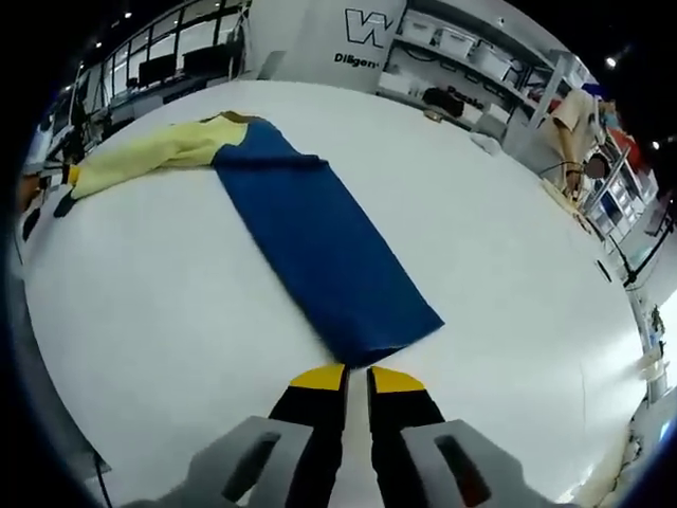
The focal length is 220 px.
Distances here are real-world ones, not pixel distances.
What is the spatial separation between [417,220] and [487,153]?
0.63m

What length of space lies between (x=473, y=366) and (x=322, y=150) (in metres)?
0.31

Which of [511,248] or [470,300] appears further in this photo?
[511,248]

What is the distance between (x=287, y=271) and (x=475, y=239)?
21.5cm

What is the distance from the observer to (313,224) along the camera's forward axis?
190 mm

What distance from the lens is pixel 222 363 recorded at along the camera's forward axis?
0.11 metres

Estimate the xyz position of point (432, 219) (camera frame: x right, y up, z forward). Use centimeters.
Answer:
(9.1, 5.2, 23.9)

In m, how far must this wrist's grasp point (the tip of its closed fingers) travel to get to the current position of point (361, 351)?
0.007

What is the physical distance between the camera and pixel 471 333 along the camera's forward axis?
0.16 m

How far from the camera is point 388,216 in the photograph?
0.22 meters

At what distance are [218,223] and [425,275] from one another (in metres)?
0.19

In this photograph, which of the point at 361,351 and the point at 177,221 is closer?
the point at 361,351

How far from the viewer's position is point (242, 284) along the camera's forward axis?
143mm

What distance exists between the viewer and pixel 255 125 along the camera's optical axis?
287mm

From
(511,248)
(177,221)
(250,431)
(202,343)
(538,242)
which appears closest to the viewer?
(250,431)

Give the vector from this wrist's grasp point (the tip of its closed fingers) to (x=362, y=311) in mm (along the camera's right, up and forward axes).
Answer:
(-4, 23, 22)

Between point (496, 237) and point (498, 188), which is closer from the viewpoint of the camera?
point (496, 237)

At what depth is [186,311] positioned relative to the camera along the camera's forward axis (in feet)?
0.39

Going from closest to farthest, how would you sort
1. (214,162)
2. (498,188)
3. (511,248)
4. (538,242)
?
(214,162)
(511,248)
(538,242)
(498,188)

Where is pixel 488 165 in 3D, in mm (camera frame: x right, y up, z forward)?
(374, 274, 488)

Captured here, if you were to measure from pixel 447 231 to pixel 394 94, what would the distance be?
74.84 inches

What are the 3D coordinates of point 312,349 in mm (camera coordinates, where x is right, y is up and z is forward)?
(-24, -52, 129)

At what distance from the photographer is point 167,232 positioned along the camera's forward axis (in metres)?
0.15

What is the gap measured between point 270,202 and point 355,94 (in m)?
0.78

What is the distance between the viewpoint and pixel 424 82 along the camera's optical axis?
4.656 ft

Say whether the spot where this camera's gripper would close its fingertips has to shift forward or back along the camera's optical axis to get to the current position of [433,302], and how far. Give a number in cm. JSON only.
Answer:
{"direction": "forward", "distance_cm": 4.2}

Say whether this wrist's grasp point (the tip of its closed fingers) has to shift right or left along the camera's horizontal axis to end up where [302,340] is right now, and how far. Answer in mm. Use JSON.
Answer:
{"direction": "left", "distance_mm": 43}
